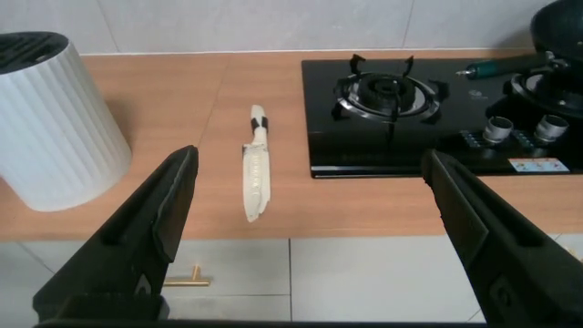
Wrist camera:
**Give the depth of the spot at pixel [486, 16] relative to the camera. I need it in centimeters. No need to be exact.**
75 cm

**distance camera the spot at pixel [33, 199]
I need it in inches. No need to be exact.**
15 in

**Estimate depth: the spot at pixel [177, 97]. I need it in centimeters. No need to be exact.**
63 cm

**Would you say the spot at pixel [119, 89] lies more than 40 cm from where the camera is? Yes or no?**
yes

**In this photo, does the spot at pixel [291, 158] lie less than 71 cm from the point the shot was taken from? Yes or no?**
yes

